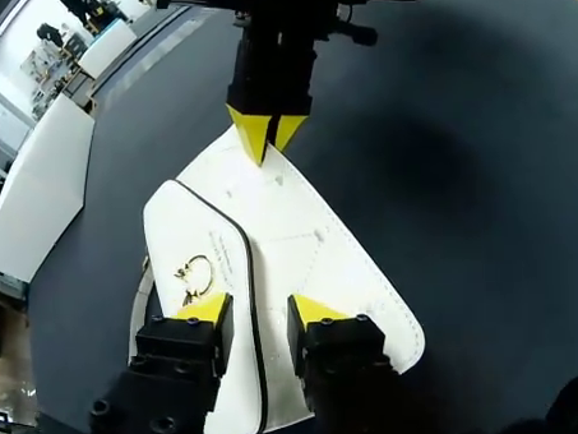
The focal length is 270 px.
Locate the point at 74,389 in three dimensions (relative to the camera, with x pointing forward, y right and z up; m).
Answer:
(0.223, -0.281, -0.248)

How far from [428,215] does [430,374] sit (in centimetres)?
10.9

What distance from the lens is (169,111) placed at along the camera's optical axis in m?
0.394

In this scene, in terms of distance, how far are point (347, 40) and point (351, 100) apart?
0.125m

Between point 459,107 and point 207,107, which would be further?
point 207,107

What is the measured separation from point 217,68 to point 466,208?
0.416 m

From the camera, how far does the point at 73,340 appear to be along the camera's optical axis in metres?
0.262

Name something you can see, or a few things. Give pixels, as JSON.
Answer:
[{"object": "white bag", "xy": [297, 243]}, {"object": "gold clasp", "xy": [197, 269]}]

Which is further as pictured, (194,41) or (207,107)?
(194,41)

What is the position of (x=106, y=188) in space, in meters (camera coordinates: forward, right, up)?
(0.377, -0.304, 0.045)

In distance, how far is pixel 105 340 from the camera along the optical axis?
24.0cm

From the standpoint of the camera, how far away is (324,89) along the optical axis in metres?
0.268

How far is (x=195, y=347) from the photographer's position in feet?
0.245

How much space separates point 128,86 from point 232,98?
2.206 ft

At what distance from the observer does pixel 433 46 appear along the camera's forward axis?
23.6 centimetres

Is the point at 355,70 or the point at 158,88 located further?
the point at 158,88

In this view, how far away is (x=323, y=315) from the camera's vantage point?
0.321 ft

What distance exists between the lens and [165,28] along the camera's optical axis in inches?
31.50
